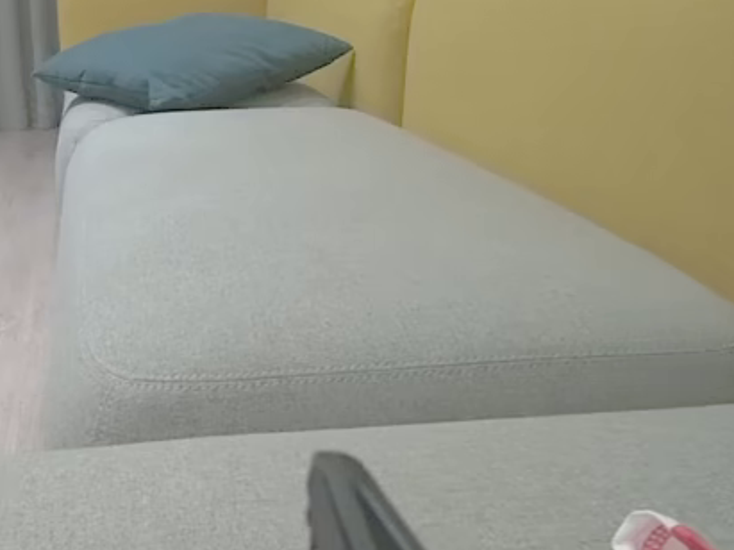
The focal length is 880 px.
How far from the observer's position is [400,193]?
3.246 ft

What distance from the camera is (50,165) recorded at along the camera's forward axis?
2.869 meters

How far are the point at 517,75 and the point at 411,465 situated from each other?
93.2cm

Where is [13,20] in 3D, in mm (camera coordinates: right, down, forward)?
(-1391, -1034, 3427)

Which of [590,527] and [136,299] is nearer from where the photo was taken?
[590,527]

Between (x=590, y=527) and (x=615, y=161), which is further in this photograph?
(x=615, y=161)

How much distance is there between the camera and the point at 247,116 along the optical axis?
4.894 ft

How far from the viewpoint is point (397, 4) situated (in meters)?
1.717

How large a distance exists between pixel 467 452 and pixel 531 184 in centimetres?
80.5

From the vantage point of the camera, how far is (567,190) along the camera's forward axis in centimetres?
113.6

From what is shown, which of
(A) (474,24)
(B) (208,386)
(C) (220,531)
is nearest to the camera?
(C) (220,531)

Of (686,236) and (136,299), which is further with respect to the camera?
(686,236)

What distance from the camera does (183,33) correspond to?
1.825 metres

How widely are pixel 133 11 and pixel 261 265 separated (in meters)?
2.233

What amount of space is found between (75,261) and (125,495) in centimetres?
52.0

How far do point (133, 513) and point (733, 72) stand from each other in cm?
71.5

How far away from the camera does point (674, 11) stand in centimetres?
97.5

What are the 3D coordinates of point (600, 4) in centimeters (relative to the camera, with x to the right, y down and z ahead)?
(24.5, -29.1, 110.1)

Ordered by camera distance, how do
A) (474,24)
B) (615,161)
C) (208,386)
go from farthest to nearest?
(474,24) → (615,161) → (208,386)

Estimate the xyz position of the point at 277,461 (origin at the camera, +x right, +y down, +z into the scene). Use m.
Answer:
(-0.043, 0.093, 0.437)

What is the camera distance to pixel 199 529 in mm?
363

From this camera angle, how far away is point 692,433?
49.3 cm

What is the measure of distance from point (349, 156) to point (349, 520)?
113.0 cm
